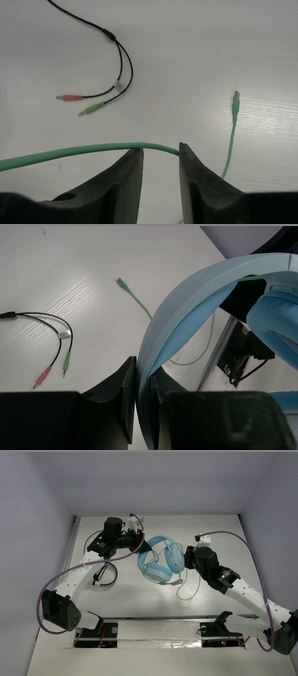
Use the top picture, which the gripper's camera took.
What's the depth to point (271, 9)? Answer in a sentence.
The camera is 376 mm from point (271, 9).
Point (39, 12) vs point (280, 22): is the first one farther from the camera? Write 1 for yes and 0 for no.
1
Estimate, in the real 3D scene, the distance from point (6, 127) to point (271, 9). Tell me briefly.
Estimated: 480 mm.
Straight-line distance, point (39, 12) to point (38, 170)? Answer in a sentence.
It comes to 298 mm.
